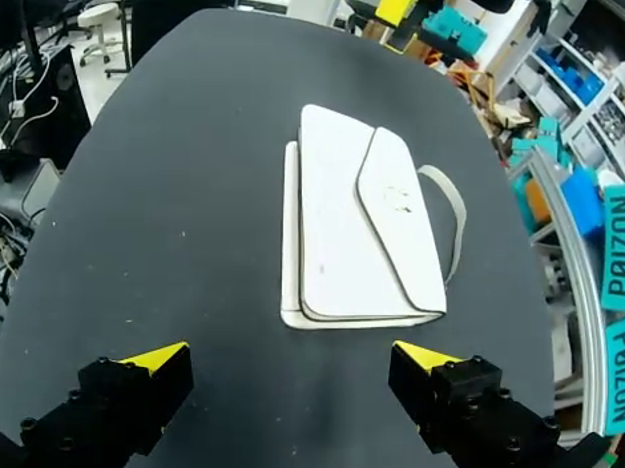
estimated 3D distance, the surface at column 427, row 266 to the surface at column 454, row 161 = 27.9 cm
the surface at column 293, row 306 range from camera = 22.2 cm
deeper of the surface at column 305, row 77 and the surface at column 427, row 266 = The surface at column 305, row 77
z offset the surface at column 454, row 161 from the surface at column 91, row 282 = 23.6 cm
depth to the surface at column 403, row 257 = 21.3 cm
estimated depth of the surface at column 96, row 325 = 16.4 cm
